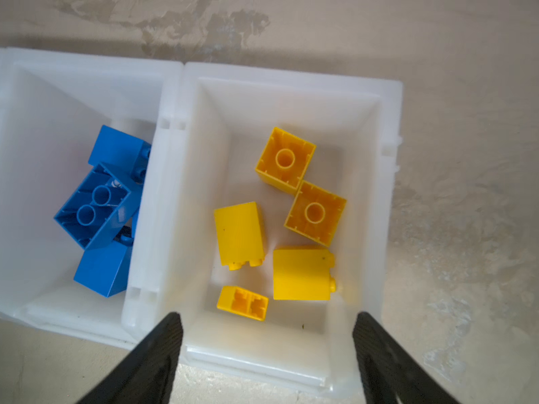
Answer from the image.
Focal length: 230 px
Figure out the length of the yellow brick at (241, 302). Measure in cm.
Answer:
Approx. 3.8 centimetres
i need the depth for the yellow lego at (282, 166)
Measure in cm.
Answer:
Approx. 16.6 centimetres
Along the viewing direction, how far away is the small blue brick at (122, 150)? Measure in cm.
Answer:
Approx. 18.0 centimetres
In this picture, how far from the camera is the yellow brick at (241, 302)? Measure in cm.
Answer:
Approx. 17.7 centimetres
